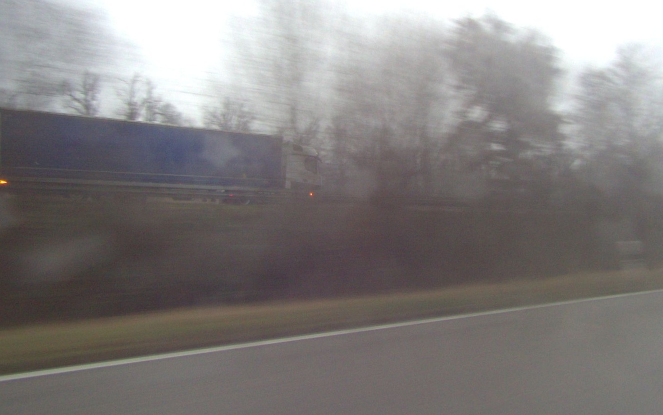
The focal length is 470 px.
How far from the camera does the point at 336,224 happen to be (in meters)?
11.7

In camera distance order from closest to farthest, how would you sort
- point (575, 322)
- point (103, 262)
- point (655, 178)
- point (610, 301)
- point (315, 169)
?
point (575, 322), point (610, 301), point (103, 262), point (315, 169), point (655, 178)

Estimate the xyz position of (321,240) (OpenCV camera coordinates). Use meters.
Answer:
(-0.24, 0.73, 10.90)

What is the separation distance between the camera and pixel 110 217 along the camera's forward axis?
9.51m

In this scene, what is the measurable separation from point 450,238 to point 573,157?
1011 cm

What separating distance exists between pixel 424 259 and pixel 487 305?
5.20 metres

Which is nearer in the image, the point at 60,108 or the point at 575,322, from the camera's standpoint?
the point at 575,322

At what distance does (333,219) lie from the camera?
1163 centimetres

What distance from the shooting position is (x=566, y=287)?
362 inches

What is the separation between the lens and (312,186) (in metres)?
11.4

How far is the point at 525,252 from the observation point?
53.1ft

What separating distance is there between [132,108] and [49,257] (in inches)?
147

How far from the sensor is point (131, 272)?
8.83 meters

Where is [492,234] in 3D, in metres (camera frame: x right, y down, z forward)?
(4.91, 0.80, 14.49)

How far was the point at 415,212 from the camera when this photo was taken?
13.0m

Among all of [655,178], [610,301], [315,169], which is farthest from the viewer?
[655,178]

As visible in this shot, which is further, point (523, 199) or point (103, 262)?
point (523, 199)

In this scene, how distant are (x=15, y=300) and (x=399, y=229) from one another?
8.59 m

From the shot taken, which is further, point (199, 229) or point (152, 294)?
point (199, 229)

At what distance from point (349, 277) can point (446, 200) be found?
5423 millimetres

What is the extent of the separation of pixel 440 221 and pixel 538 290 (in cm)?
520

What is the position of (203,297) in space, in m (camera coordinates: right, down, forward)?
(-2.63, 1.77, 9.65)

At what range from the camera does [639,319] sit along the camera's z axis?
6.72 metres
